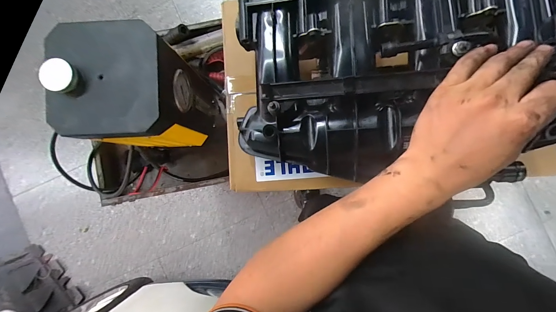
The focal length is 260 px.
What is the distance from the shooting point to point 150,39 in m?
0.33

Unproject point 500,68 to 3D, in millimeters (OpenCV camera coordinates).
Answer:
(188, -74, 222)

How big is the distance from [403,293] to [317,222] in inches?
3.86

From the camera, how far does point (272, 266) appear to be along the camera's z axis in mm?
272

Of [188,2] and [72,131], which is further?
[188,2]

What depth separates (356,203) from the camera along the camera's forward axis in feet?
0.88

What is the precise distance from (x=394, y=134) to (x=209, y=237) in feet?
3.89

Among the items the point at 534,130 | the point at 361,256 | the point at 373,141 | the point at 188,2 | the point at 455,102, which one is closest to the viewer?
the point at 534,130

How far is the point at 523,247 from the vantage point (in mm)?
1279

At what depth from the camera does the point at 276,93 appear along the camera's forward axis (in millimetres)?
282

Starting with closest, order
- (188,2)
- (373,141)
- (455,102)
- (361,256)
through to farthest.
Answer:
(455,102)
(361,256)
(373,141)
(188,2)

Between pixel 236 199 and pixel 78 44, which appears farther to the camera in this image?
pixel 236 199

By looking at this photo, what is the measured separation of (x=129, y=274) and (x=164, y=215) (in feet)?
1.04

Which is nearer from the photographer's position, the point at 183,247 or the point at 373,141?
the point at 373,141

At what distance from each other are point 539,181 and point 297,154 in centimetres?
156.2

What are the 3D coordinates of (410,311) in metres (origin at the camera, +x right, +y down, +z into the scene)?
(0.108, 0.128, 0.216)

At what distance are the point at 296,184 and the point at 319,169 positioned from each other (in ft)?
0.24

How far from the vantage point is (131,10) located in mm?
1116

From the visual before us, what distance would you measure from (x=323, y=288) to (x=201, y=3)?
1.32m

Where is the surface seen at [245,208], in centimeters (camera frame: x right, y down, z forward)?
(-16.2, 26.0, 130.3)

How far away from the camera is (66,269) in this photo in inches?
45.30

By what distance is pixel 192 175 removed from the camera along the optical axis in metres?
0.60

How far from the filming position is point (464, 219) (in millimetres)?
1302
